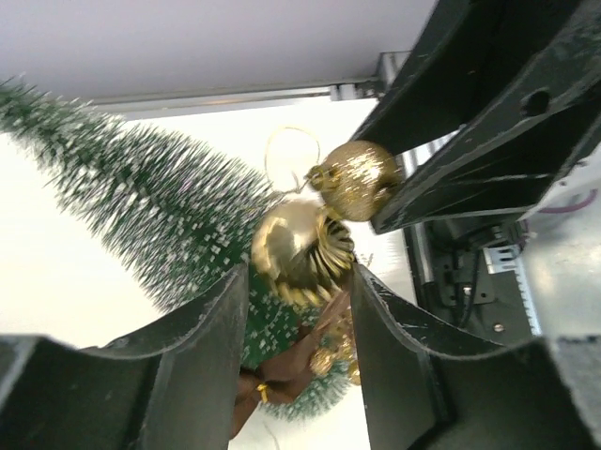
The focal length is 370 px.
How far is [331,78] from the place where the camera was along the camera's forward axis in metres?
0.625

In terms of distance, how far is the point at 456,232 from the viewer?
380 mm

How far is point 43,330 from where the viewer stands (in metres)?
0.468

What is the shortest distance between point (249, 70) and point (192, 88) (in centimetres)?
10.4

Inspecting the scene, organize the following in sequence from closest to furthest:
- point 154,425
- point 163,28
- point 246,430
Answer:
point 154,425 < point 246,430 < point 163,28

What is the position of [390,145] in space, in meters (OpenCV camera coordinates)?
(0.045, -0.043, 0.190)

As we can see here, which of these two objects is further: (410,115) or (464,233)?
(464,233)

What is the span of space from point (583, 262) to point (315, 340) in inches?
18.49

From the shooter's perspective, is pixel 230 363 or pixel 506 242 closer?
pixel 230 363

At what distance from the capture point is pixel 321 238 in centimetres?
13.7

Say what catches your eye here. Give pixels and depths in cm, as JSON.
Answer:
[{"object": "ribbed gold ball", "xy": [299, 246], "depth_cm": 13.2}]

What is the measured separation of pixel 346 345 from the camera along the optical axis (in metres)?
0.223

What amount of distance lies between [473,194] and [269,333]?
11.8 cm

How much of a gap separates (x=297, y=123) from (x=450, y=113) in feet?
1.308

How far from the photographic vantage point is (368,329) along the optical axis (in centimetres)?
10.7

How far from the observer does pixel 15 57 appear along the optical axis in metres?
0.548

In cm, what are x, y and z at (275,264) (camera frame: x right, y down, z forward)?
(-1.0, 1.3, 13.0)

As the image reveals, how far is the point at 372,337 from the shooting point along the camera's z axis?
0.103 meters
